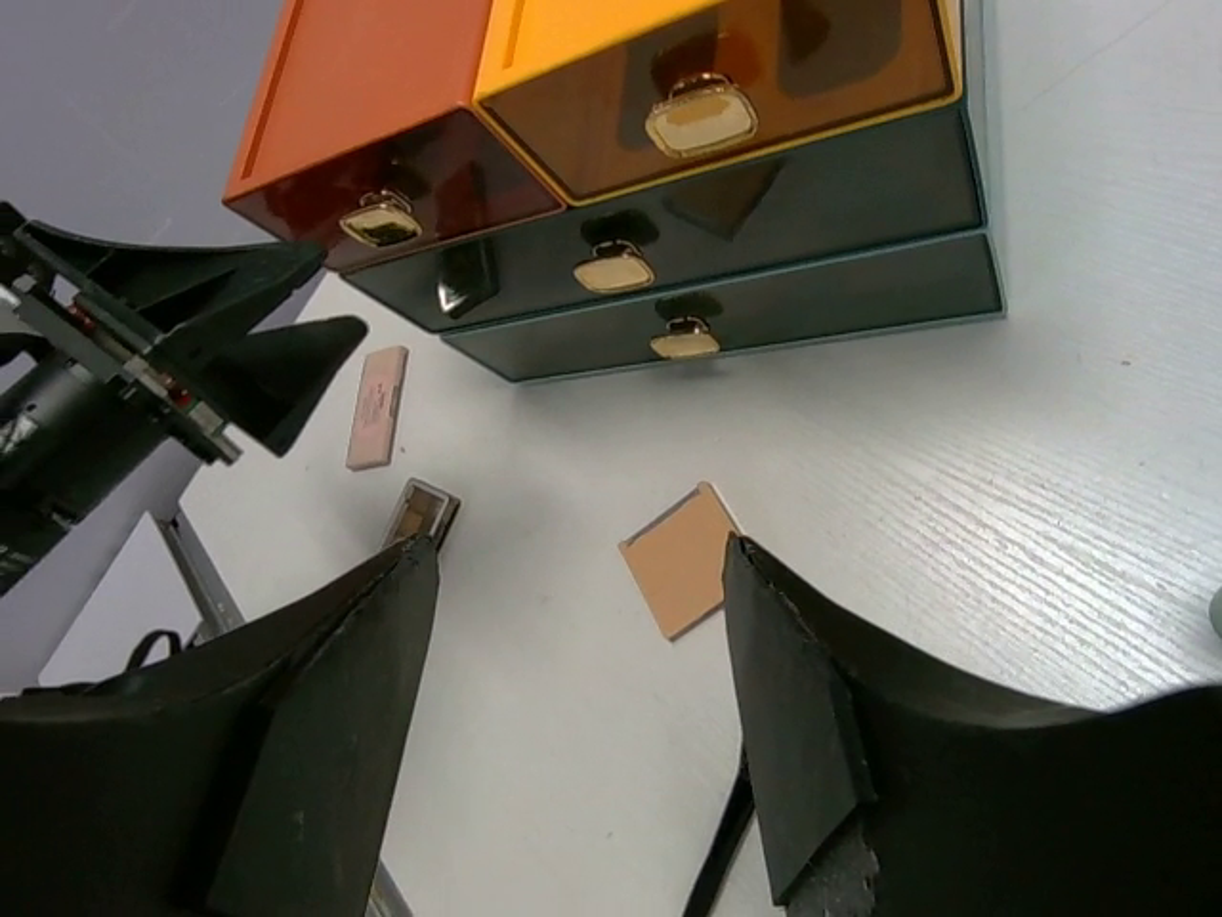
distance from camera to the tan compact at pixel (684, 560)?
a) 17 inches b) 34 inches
a
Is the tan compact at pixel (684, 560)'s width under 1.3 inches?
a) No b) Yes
a
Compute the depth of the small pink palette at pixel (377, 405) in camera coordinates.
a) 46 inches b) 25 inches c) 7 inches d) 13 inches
b
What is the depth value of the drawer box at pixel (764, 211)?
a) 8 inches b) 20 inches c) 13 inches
c
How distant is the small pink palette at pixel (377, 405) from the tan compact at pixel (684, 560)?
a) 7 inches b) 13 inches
b
